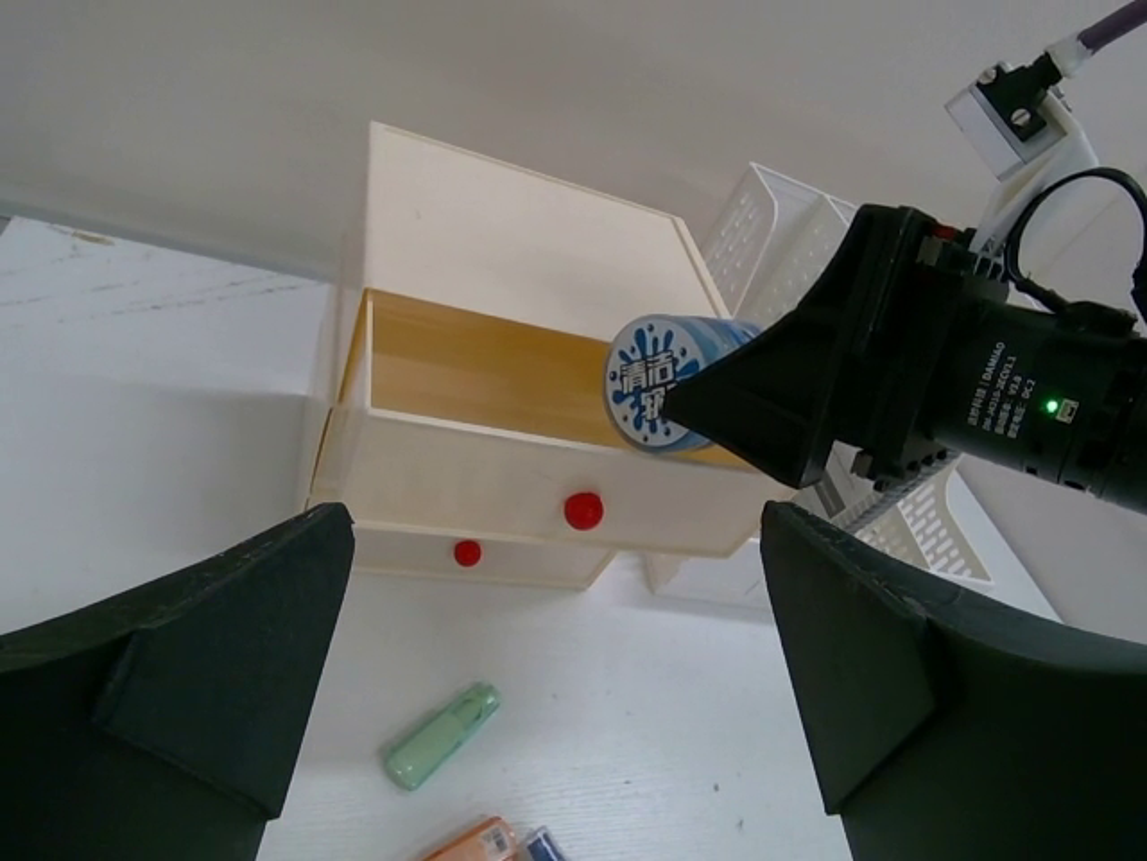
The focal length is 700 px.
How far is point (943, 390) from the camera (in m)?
0.240
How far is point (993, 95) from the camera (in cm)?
24.0
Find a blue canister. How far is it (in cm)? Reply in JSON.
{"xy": [658, 350], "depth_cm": 31.3}
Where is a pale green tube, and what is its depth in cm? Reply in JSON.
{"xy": [416, 757], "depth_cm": 41.1}
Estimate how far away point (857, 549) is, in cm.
11.0
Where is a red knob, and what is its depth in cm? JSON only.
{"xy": [583, 506], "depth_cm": 33.4}
